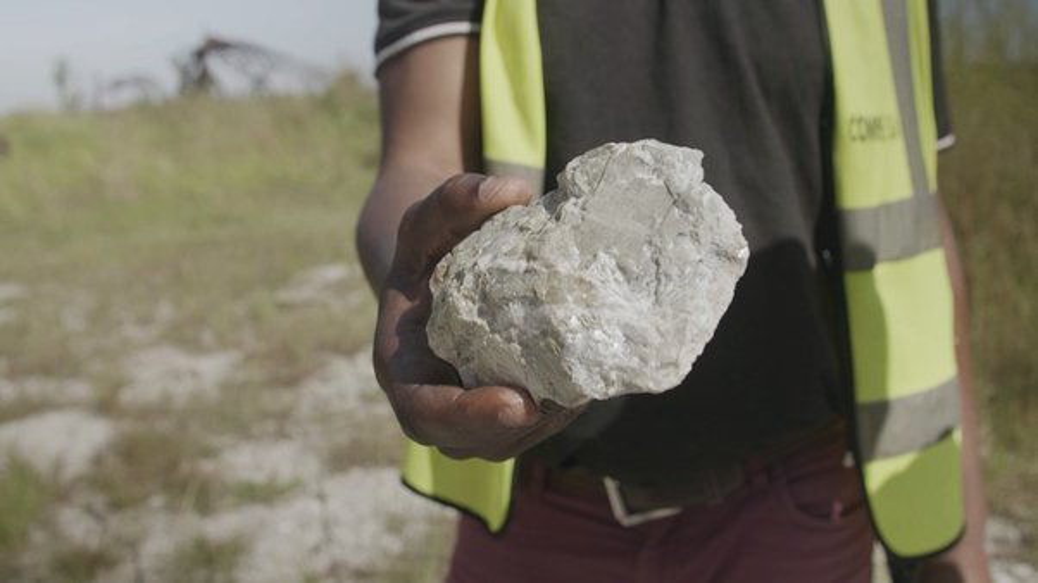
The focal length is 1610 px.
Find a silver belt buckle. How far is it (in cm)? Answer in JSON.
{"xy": [626, 513], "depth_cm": 95.2}
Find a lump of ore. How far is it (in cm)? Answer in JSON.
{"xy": [594, 278], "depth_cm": 70.7}
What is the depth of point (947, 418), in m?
1.002
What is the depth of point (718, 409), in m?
0.927
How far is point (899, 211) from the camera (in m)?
0.955
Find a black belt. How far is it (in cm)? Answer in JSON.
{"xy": [671, 499], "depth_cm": 95.4}
